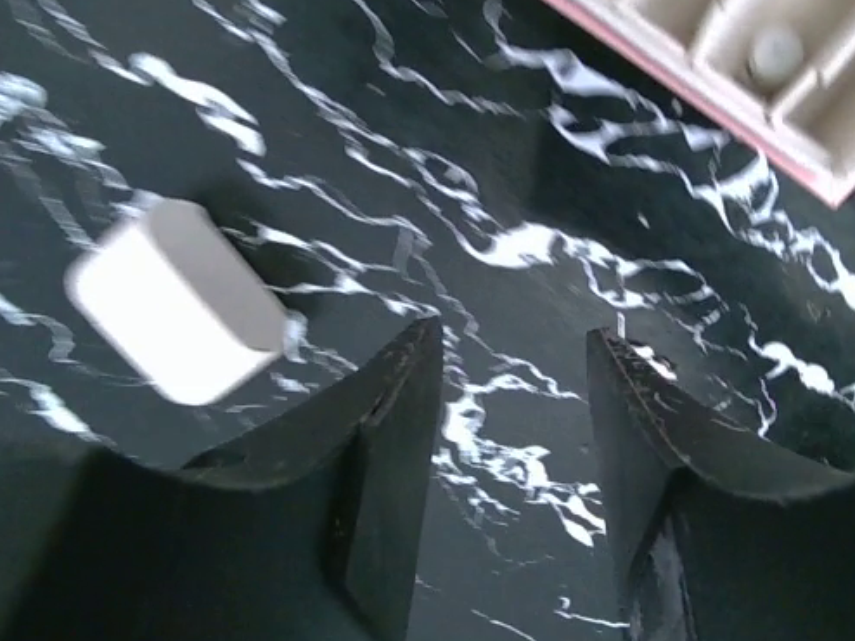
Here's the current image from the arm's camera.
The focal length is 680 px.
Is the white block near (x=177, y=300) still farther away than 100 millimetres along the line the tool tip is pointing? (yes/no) No.
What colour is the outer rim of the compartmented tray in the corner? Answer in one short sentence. The rim of the tray is pink.
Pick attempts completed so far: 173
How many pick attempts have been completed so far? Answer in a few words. 173 pick attempts
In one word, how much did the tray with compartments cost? Unknown
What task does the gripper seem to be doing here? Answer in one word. Grasping
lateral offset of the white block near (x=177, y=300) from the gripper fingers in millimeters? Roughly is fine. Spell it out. One hundred twenty millimetres left.
